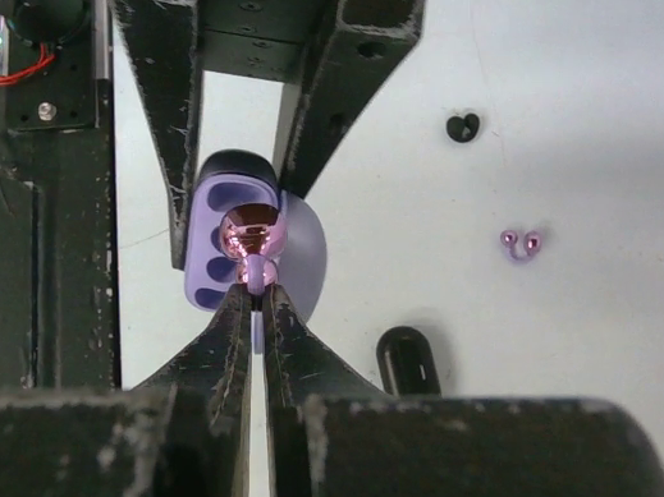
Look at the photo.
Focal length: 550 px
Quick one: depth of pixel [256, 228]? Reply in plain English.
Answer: From where the picture was taken, pixel [256, 228] is about 14.1 cm away.
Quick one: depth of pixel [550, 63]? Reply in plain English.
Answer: From where the picture was taken, pixel [550, 63] is about 47.4 cm away.
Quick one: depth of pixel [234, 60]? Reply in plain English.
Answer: From where the picture was taken, pixel [234, 60] is about 19.6 cm away.
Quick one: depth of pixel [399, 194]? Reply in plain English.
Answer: From where the picture was taken, pixel [399, 194] is about 44.1 cm away.
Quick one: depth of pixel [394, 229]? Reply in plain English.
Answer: From where the picture was taken, pixel [394, 229] is about 43.7 cm away.
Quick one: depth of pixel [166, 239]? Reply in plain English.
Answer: From where the picture was taken, pixel [166, 239] is about 41.4 cm away.
